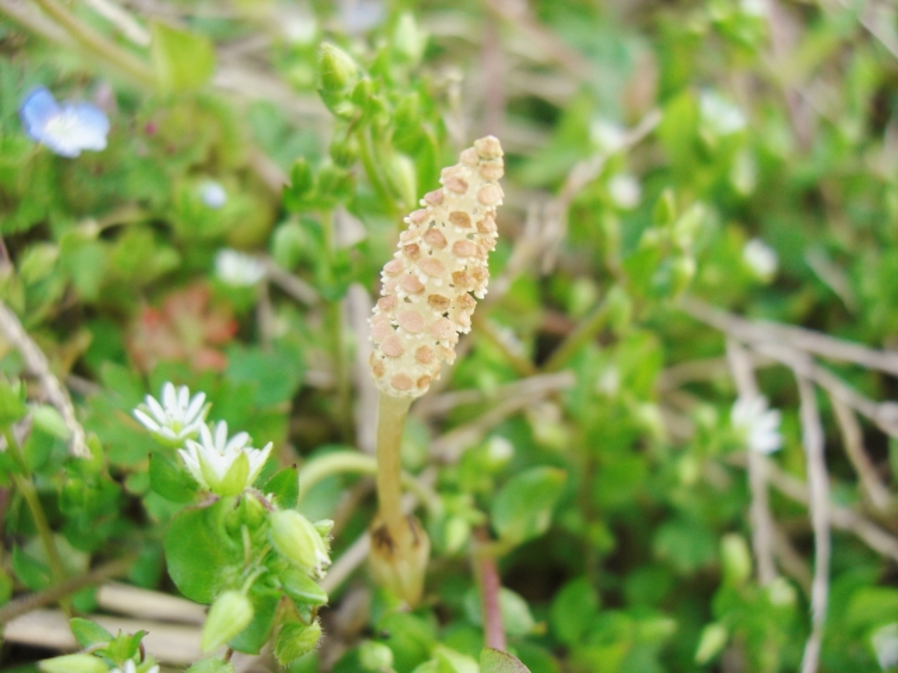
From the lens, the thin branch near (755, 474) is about 5.2in away.
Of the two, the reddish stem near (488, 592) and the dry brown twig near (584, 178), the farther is the dry brown twig.
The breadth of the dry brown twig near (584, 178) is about 0.1in.
